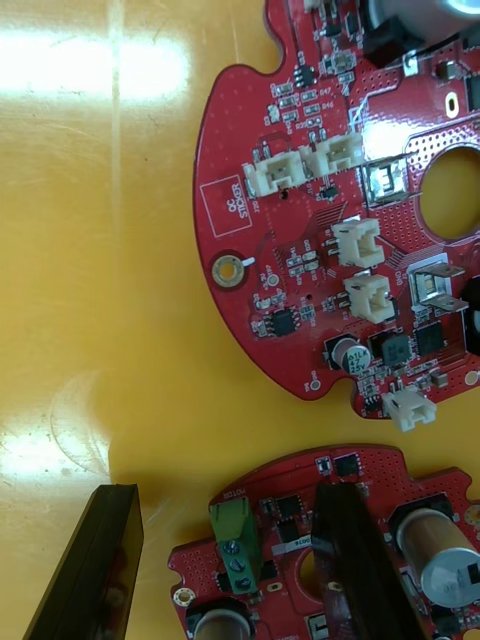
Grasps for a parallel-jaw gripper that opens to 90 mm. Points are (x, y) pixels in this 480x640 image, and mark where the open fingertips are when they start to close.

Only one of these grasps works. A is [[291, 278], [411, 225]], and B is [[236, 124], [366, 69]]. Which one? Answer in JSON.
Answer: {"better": "A", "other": "misses"}

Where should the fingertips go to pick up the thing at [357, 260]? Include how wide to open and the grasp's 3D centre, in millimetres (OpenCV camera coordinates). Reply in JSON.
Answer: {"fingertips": [[306, 277], [406, 242]], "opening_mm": 21, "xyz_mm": [24, -10, 75]}

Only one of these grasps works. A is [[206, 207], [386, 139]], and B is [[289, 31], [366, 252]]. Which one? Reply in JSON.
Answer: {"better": "A", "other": "blocked"}

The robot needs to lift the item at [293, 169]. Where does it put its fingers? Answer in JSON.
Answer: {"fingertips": [[197, 188], [391, 152]]}

